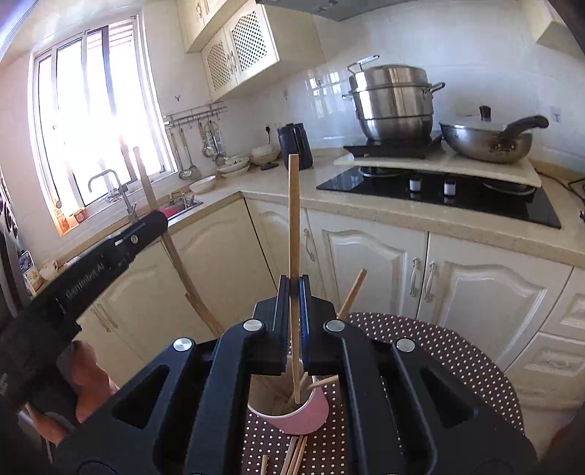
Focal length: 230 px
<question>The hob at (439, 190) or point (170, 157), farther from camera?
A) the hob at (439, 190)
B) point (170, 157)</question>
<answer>B) point (170, 157)</answer>
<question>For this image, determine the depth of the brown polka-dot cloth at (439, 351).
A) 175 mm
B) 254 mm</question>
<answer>B) 254 mm</answer>
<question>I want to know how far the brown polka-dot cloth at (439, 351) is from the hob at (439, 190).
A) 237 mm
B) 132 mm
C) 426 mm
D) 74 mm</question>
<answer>C) 426 mm</answer>
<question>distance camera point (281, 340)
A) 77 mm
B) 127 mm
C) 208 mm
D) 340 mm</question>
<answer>A) 77 mm</answer>
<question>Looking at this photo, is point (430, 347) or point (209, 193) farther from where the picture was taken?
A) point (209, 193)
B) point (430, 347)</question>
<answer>A) point (209, 193)</answer>
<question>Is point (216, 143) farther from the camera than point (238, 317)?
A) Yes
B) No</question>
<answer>A) Yes</answer>
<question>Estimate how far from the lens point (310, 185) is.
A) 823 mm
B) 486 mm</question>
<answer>A) 823 mm</answer>
